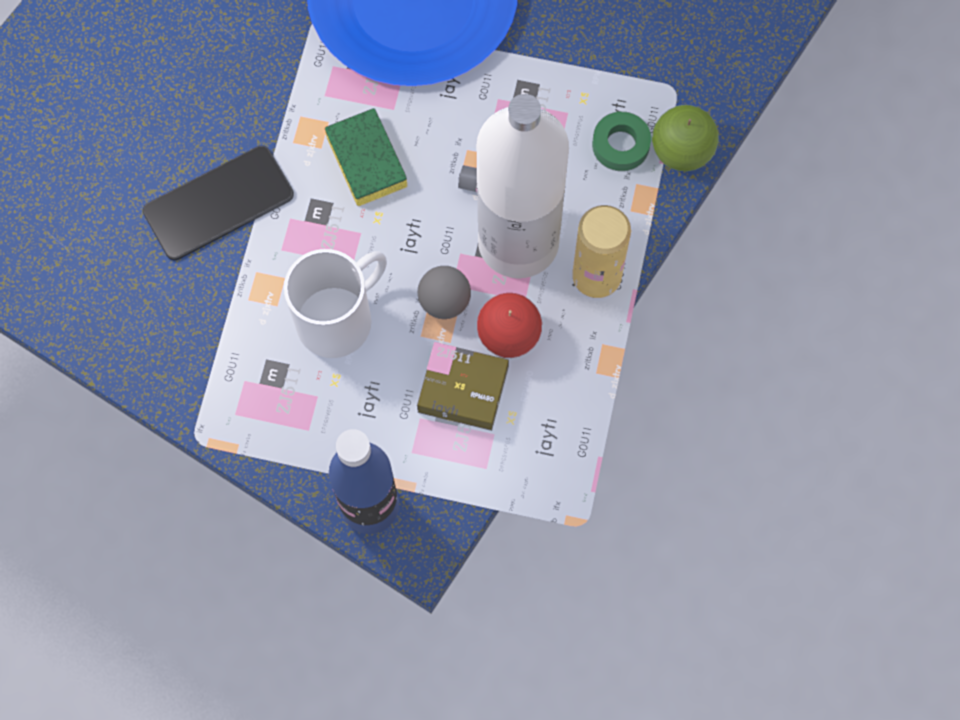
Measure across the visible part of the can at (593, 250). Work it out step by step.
True size ≈ 5.1 cm
Edge pixels: (576, 248), (626, 255)
Size in pixels = √((626 − 576)² + (255 − 248)²) = 50 px
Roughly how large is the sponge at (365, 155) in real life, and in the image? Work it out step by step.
True size ≈ 9.6 cm
Edge pixels: (349, 118), (383, 196)
Size in pixels = √((383 − 349)² + (196 − 118)²) = 85 px
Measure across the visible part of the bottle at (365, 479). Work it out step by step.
True size ≈ 5.8 cm
Edge pixels: (333, 491), (392, 471)
Size in pixels = √((392 − 333)² + (491 − 471)²) = 62 px
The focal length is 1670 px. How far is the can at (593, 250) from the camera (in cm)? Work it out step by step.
Depth = focal length × true size ÷ size in pixels = 1670 × 5.1 ÷ 50 = 170.3 cm
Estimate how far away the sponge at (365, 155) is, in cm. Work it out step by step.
Depth = focal length × true size ÷ size in pixels = 1670 × 9.6 ÷ 85 = 188.6 cm
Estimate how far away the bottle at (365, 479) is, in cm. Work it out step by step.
Depth = focal length × true size ÷ size in pixels = 1670 × 5.8 ÷ 62 = 156.2 cm
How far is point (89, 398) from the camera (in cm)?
253.5
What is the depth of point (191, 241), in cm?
180.1
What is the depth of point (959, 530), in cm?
246.4
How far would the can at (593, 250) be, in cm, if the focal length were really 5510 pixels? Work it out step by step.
Depth = focal length × true size ÷ size in pixels = 5510 × 5.1 ÷ 50 = 562.0 cm
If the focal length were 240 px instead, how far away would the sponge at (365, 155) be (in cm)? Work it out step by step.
Depth = focal length × true size ÷ size in pixels = 240 × 9.6 ÷ 85 = 27.1 cm
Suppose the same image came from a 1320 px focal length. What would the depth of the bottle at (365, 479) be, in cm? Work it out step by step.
Depth = focal length × true size ÷ size in pixels = 1320 × 5.8 ÷ 62 = 123.5 cm
